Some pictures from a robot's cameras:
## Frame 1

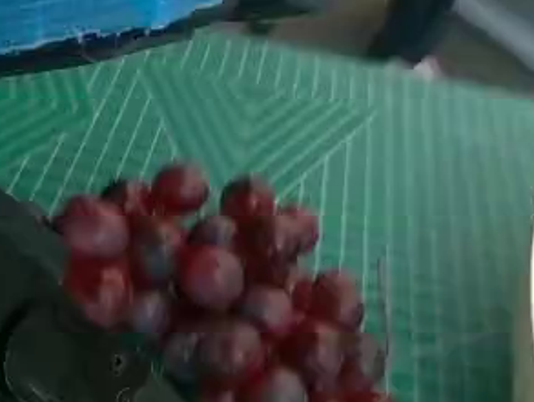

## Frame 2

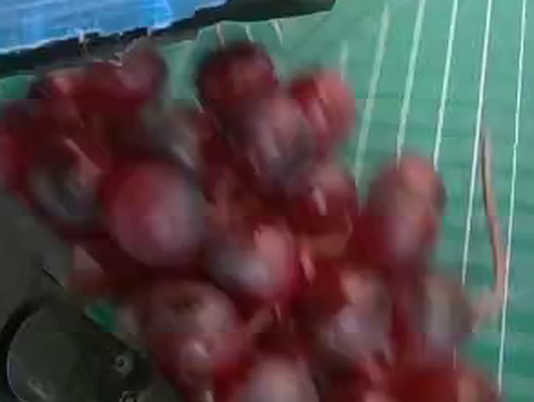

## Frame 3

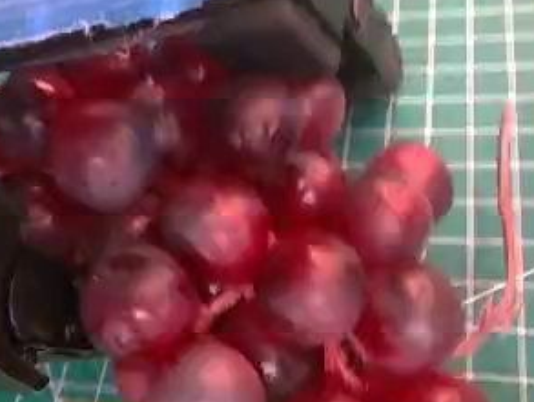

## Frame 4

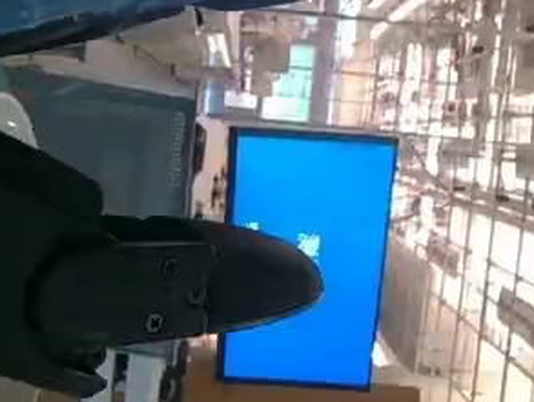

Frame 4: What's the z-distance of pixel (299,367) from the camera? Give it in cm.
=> Depth: 149.5 centimeters.
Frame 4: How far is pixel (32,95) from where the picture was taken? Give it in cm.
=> Roughly 113.1 centimeters.
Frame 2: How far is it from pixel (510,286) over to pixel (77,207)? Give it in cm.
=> It comes to 10.2 centimeters.
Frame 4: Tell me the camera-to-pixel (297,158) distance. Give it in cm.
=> Roughly 143.1 centimeters.
